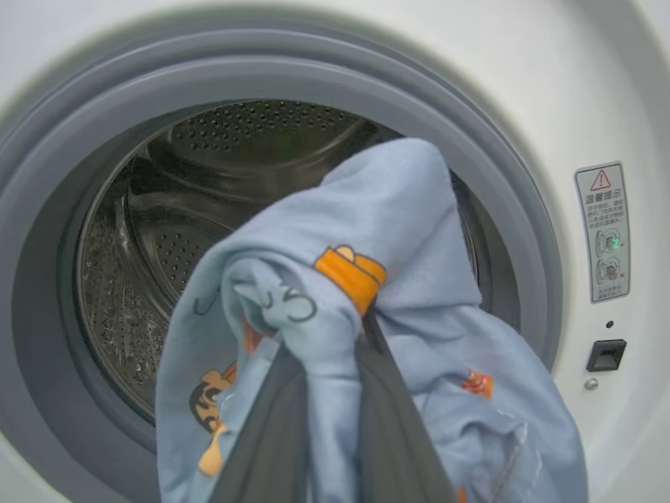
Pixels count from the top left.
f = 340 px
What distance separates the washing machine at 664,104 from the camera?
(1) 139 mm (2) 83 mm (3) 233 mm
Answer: 1
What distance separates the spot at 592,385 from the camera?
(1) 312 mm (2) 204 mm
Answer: 2
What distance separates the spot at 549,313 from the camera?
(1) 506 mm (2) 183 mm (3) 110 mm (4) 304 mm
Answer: 2
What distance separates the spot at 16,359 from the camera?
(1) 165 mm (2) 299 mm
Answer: 1
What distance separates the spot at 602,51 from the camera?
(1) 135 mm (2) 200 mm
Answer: 1
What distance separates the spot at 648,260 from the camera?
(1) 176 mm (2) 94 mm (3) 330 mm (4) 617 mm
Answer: 1
